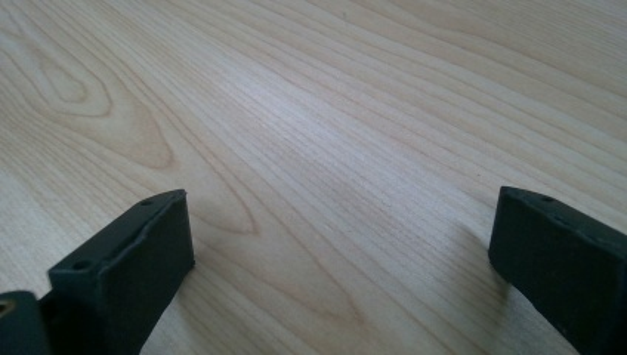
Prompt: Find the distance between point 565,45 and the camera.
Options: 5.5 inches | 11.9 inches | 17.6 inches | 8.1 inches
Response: 5.5 inches

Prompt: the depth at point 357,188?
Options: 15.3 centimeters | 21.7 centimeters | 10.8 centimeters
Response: 10.8 centimeters

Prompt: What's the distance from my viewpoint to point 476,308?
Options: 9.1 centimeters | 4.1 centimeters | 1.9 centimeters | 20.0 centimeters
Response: 9.1 centimeters

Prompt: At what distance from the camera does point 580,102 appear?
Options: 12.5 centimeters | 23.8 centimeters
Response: 12.5 centimeters

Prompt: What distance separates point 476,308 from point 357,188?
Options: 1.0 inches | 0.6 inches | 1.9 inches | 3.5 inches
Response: 1.9 inches

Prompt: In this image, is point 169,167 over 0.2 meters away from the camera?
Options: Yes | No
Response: No

